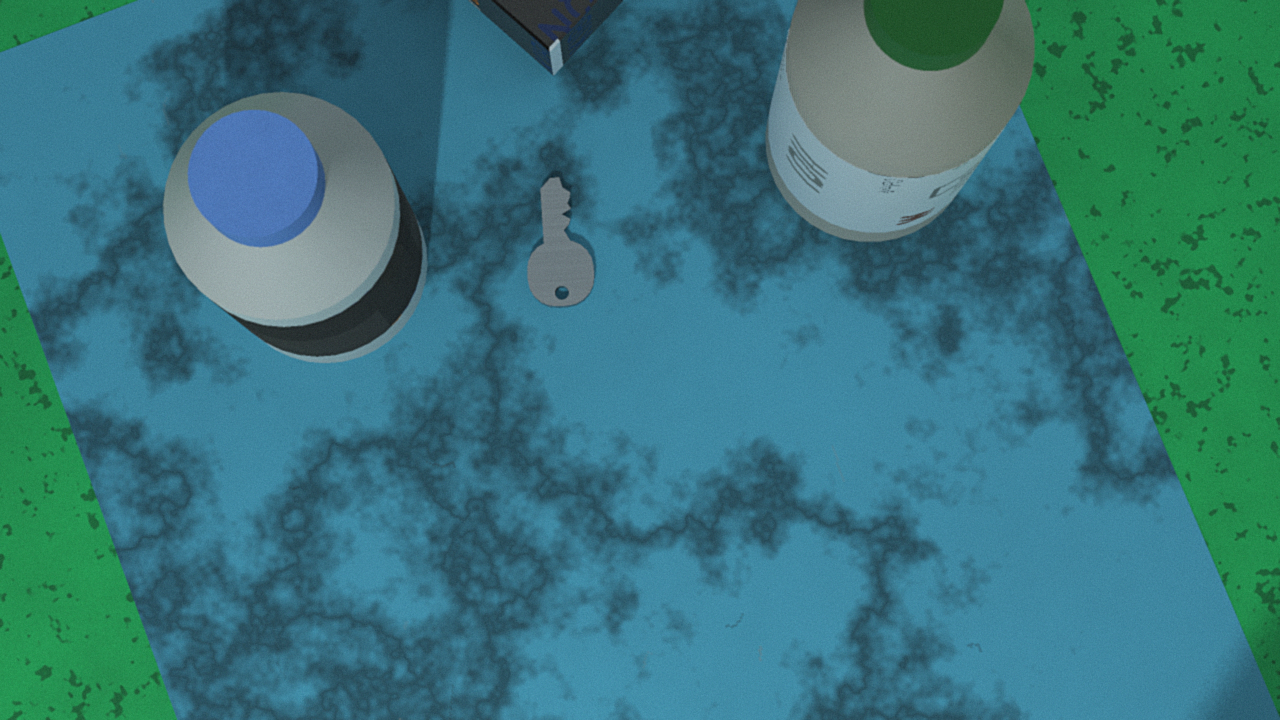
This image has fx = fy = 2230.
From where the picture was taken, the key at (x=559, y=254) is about 24.9 in away.
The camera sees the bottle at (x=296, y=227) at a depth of 20.4 in.
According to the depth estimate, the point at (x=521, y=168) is 25.2 in from the camera.
